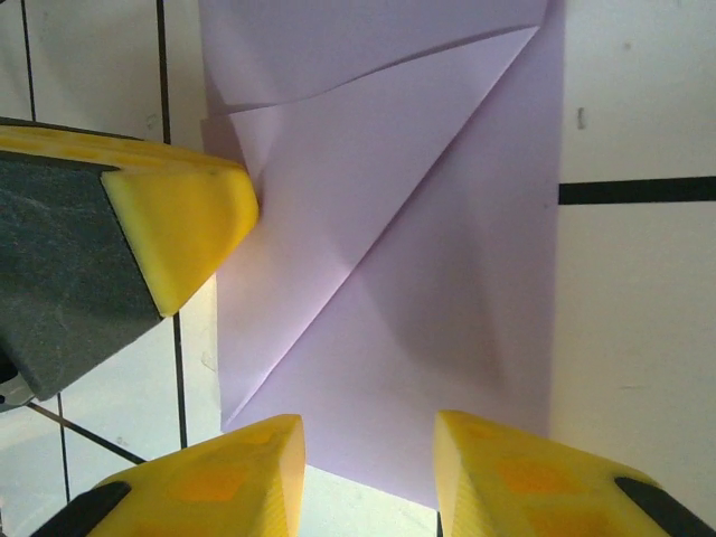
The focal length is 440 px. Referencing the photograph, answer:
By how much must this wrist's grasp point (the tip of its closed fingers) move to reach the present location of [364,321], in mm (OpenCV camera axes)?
(0, -22, 17)

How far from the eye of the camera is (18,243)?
0.086 meters

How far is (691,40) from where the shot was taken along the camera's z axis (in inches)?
2.74

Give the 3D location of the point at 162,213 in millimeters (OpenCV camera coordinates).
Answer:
(-43, -13, 96)

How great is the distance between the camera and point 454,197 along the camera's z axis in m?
0.094

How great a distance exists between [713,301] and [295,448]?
78 mm

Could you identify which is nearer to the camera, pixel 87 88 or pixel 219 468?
pixel 219 468

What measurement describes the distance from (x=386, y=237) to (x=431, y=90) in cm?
3.4

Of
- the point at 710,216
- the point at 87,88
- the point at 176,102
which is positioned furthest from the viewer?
the point at 87,88

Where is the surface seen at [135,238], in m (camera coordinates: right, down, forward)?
(-0.047, -0.007, 0.093)

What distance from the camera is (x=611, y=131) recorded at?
0.251 feet

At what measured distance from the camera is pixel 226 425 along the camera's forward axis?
144mm

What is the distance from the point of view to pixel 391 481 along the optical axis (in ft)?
0.362

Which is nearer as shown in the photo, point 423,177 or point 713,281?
point 713,281

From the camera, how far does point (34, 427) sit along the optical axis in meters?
0.237

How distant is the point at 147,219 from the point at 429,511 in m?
0.093

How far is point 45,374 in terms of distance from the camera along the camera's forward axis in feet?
0.320

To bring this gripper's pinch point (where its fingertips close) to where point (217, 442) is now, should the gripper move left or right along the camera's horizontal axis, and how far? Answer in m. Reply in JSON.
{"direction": "left", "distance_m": 0.027}

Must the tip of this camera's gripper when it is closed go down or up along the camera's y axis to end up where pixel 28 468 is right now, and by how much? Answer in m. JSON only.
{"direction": "down", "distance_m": 0.076}

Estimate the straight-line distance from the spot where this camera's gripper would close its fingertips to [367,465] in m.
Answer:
0.026

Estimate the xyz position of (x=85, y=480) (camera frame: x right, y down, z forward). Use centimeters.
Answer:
(-12.9, 9.8, 20.7)

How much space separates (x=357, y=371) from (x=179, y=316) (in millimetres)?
74

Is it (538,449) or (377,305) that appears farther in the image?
(377,305)

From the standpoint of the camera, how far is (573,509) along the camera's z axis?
0.187ft

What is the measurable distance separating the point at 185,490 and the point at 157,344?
0.105 m

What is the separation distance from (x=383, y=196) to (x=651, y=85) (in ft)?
0.178

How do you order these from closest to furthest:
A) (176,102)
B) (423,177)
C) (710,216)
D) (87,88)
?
(710,216) < (423,177) < (176,102) < (87,88)
